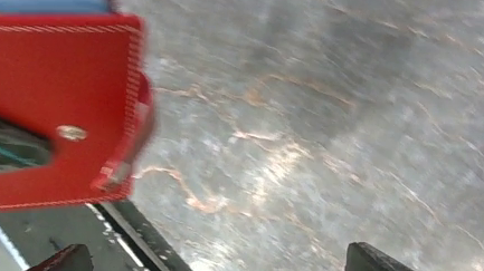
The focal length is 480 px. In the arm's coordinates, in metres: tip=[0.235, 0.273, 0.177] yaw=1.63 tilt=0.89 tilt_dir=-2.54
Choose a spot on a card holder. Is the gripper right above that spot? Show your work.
Card holder: pixel (45, 69)
Spot straight below the gripper: (372, 187)
Gap right in the picture ≈ -0.054 m
Gap up in the picture ≈ 0.057 m
Picture right, in the arm's axes = (cos(yaw), sin(yaw)) = (cos(1.63), sin(1.63)) = (-0.059, 0.998)
Picture up, in the arm's axes = (-sin(yaw), cos(yaw)) = (-0.998, -0.059)
Move = gap right × picture right + gap up × picture up = -0.054 × (-0.059, 0.998) + 0.057 × (-0.998, -0.059) = (-0.054, -0.057) m
New position = tip + move = (0.235, 0.273) + (-0.054, -0.057) = (0.181, 0.216) m
Distance to move = √((-0.054)² + (-0.057)²) = 0.079 m
Lined up (within 0.02 m)? 0.079 ≥ 0.02, so no
